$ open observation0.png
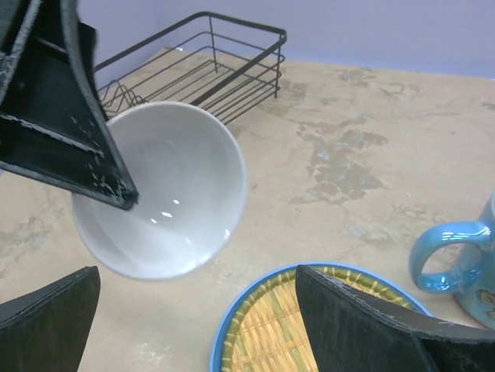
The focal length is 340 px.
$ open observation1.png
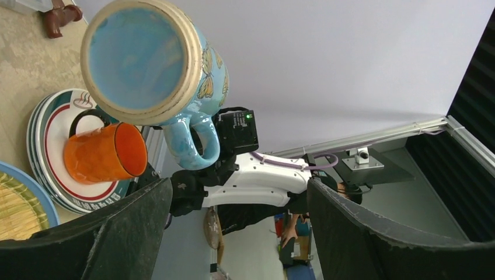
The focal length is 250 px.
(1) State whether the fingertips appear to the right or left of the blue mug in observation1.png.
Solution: right
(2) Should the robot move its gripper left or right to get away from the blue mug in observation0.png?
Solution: left
